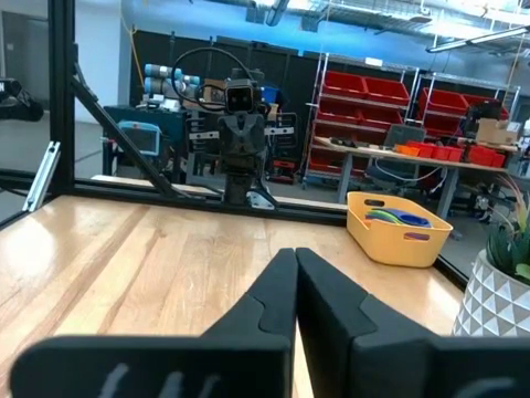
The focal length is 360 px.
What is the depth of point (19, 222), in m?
0.572
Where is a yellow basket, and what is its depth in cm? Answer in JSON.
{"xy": [396, 244], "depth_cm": 59.4}
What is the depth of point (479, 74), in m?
4.830
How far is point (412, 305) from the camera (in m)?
0.495
